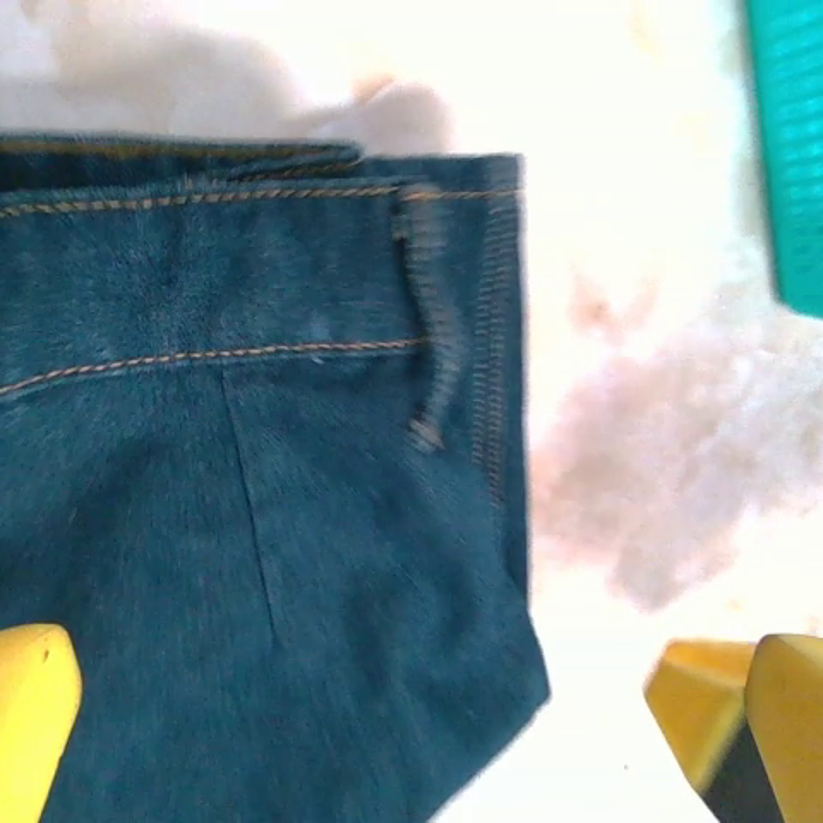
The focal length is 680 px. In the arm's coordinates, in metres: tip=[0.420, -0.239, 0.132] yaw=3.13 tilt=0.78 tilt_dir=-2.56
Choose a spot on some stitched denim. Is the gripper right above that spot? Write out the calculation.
Stitched denim: at (196, 390)
Going straight down, the gripper lands at: (169, 539)
Offset right in the picture ≈ 0.008 m
Offset up in the picture ≈ 0.037 m
Picture right, in the arm's axes = (cos(yaw), sin(yaw)) = (cos(3.13), sin(3.13)) = (-1.000, 0.012)
Picture up, in the arm's axes = (-sin(yaw), cos(yaw)) = (-0.012, -1.000)
Move = offset right * picture right + offset up * picture up = 0.008 * (-1.000, 0.012) + 0.037 * (-0.012, -1.000) = (-0.008, -0.037) m
Target = tip + move = (0.420, -0.239) + (-0.008, -0.037) = (0.412, -0.276) m
Length of the move = sqrt((-0.008)^2 + (-0.037)^2) = 0.038 m
Lined up (within 0.02 m)? 0.038 >= 0.02, so no
